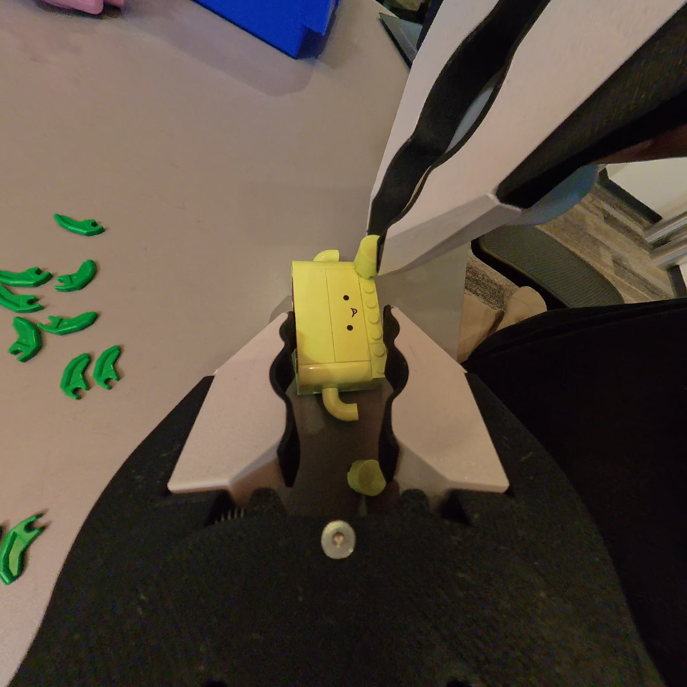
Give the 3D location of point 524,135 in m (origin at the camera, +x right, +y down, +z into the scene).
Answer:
(0.042, -0.048, 0.067)

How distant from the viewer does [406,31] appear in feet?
1.11

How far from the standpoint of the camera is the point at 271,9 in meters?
0.23

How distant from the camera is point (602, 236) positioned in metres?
1.95

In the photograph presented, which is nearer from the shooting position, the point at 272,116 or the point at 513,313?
the point at 272,116

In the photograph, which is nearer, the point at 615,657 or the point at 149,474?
the point at 615,657

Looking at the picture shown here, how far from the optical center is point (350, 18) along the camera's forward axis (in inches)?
12.50

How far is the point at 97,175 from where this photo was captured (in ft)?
0.51

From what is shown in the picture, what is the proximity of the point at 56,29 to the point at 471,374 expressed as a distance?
0.31 meters

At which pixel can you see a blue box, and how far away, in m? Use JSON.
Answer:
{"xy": [275, 22], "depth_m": 0.232}

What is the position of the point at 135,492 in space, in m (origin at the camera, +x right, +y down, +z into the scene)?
(-0.044, 0.031, 0.061)

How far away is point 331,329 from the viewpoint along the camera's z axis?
131 millimetres

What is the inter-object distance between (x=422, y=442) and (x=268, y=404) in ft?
0.14

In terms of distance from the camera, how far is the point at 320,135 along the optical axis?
0.23 meters

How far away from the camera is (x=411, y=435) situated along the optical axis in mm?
73

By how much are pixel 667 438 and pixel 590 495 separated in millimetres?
40

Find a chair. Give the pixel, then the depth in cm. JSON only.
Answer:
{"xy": [550, 267], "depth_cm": 32.4}

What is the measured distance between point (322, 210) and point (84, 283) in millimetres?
143

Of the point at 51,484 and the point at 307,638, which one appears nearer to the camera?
the point at 307,638
